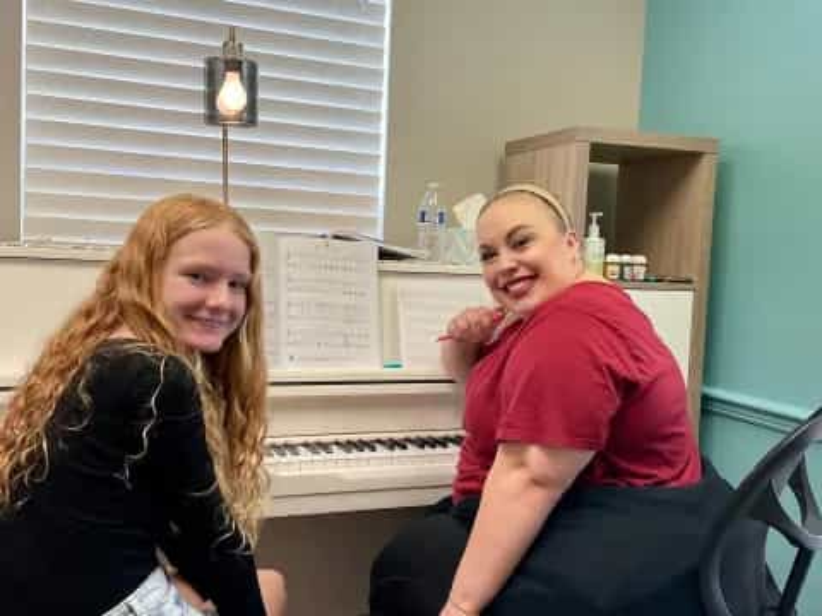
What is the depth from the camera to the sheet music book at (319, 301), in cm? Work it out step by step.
Opposite edges: (319, 236), (319, 369)
Real size across the line of sight: about 30.8 cm
Size in the image = 369 - 236 = 133 px
Focal length: about 820 px
Distance = focal length * real size / size in the image = 820 * 30.8 / 133 = 189.9 cm
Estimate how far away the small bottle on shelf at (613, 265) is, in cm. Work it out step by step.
Opposite edges: (612, 253), (612, 280)
Real size across the line of sight: about 7.9 cm
Size in the image = 280 - 253 = 27 px
Distance = focal length * real size / size in the image = 820 * 7.9 / 27 = 239.9 cm
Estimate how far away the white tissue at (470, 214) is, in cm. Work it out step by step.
Opposite edges: (480, 193), (464, 229)
Real size across the line of sight: about 11.2 cm
Size in the image = sqrt((480 - 464)^2 + (229 - 193)^2) = 39 px
Distance = focal length * real size / size in the image = 820 * 11.2 / 39 = 235.5 cm
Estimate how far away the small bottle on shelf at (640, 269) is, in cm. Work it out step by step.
Opposite edges: (639, 254), (639, 281)
Real size across the line of sight: about 7.8 cm
Size in the image = 281 - 254 = 27 px
Distance = focal length * real size / size in the image = 820 * 7.8 / 27 = 236.9 cm
